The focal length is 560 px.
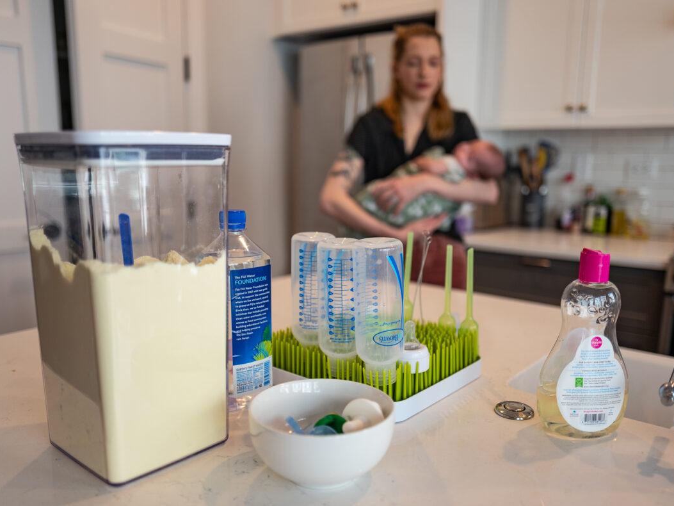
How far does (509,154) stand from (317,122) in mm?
1087

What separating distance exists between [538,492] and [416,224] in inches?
63.1

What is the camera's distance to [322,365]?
873 millimetres

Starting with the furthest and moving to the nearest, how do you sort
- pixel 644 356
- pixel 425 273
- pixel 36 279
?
pixel 425 273, pixel 644 356, pixel 36 279

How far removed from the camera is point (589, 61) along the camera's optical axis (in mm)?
2516

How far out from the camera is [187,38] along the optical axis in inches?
114

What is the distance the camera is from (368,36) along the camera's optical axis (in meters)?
2.67

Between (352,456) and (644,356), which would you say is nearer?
(352,456)

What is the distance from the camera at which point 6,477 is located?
2.22 feet

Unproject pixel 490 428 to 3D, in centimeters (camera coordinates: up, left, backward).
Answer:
(-25, -22, -81)

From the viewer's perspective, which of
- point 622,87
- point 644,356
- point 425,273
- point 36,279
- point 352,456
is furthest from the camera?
point 622,87

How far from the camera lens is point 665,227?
272 centimetres

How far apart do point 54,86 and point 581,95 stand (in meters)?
2.33

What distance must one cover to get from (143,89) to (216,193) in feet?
7.25

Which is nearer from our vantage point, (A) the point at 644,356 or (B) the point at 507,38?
(A) the point at 644,356

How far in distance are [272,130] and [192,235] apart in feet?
8.30

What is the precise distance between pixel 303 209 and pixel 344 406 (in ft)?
7.77

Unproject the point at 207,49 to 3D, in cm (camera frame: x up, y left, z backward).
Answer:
(110, 70, -304)

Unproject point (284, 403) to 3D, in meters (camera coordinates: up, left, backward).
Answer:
(-0.20, 0.07, -0.73)

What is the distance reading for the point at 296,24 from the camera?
2.95 meters

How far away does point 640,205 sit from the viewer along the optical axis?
2.77m

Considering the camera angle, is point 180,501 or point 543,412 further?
point 543,412

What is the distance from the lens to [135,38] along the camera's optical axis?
8.47ft
